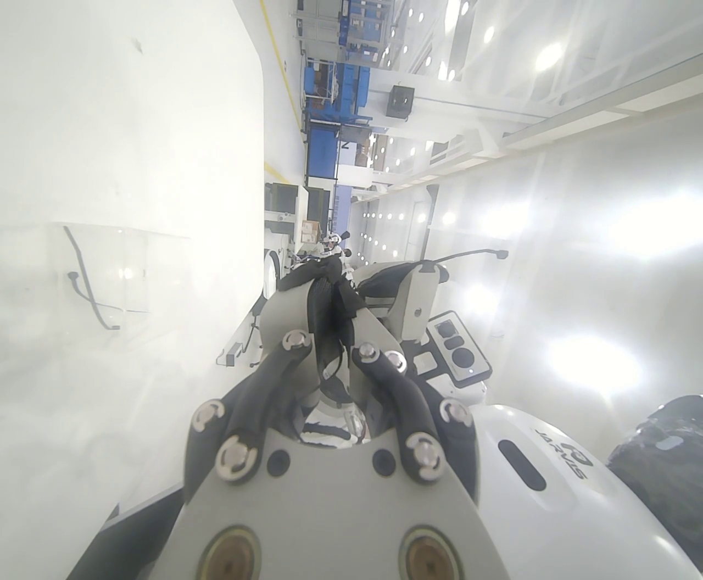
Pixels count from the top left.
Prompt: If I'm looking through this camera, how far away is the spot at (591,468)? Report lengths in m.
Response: That's 0.321 m.

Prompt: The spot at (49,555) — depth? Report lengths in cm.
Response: 18.0 cm.

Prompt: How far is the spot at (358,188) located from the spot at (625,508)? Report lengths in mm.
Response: My estimate is 7159 mm.

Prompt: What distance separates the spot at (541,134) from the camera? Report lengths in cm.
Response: About 387.1 cm.

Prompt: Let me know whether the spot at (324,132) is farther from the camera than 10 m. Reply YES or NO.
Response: NO

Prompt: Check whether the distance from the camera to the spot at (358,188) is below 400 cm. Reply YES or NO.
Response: NO

